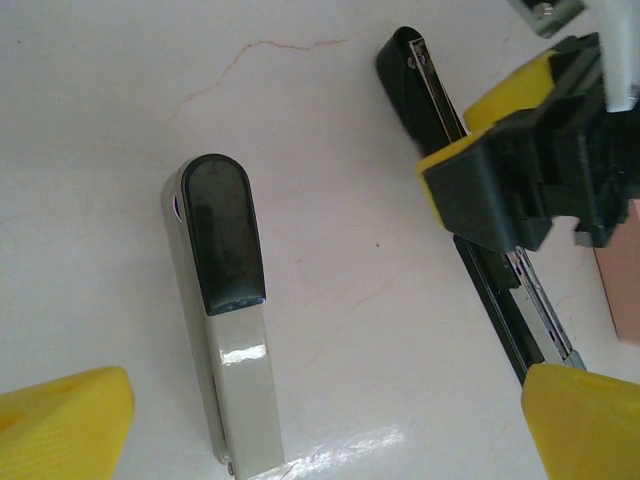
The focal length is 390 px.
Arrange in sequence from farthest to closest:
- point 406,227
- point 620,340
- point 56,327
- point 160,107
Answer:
point 620,340
point 406,227
point 160,107
point 56,327

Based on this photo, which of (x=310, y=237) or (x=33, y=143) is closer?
(x=33, y=143)

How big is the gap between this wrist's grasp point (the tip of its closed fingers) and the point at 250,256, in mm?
79

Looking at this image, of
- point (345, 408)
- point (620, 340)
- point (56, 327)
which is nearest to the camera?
point (56, 327)

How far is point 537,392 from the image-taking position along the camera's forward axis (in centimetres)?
8.8

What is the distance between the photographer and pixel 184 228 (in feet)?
0.529

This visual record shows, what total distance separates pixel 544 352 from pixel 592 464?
0.772ft

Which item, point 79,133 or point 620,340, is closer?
point 79,133

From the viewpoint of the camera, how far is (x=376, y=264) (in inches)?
9.86

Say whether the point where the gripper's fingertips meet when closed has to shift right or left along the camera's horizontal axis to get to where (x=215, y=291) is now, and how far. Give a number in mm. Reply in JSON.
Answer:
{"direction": "left", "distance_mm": 43}

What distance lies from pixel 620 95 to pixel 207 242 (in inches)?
6.38

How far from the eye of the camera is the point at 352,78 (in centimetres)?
25.5

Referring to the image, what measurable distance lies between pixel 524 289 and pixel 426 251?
70 mm

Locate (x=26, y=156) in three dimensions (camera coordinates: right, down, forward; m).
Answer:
(-0.135, -0.038, 0.179)

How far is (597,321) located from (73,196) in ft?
1.311

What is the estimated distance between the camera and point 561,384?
80mm

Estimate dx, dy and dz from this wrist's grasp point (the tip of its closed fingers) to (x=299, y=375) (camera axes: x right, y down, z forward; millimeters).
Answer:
(-14, 42, 129)

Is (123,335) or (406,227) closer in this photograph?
(123,335)

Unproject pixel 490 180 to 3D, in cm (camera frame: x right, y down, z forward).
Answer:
(7.2, -2.5, 16.7)

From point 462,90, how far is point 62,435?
0.310 metres

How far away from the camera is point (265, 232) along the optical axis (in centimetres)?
22.2

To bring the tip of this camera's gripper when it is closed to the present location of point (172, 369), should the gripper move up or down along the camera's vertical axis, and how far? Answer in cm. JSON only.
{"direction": "down", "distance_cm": 3.0}

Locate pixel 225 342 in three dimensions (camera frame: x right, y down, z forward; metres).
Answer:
(-0.039, 0.042, 0.162)

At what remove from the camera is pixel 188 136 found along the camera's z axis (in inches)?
8.24

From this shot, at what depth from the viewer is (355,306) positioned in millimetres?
242

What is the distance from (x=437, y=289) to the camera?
0.269 m

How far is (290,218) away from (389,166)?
3.13 inches
